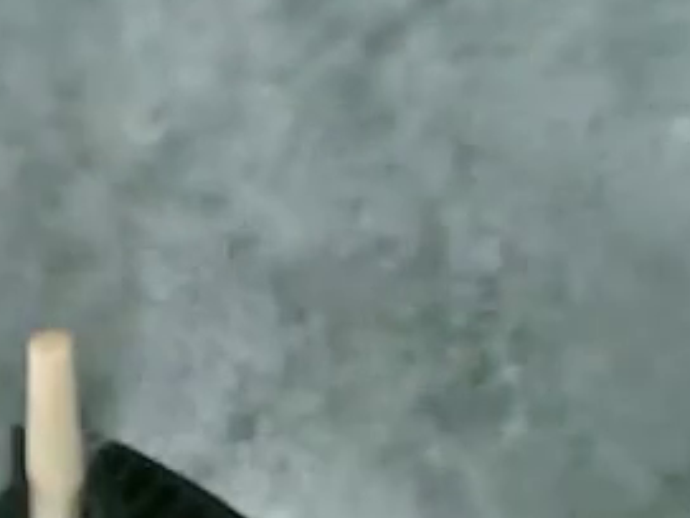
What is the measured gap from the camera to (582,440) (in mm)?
174

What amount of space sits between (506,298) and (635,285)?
0.018 meters

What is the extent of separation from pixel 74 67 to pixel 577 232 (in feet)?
0.227

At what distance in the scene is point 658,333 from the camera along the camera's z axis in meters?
0.168

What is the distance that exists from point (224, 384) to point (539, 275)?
0.145 feet

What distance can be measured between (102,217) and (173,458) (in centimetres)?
3.9

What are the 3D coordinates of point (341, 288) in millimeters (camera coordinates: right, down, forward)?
(-1, 4, 151)

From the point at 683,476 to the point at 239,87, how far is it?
0.309 feet

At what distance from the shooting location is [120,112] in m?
0.132

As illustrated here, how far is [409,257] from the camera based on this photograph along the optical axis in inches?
5.99

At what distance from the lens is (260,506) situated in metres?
0.164

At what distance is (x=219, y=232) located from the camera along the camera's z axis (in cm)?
14.3

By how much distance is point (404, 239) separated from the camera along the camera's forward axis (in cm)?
15.1

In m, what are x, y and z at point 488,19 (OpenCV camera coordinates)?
(0.016, -0.028, 0.139)

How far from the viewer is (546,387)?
167 millimetres

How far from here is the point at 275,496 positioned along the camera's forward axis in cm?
16.4

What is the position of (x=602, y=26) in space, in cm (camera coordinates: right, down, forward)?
(3.0, -2.7, 14.4)
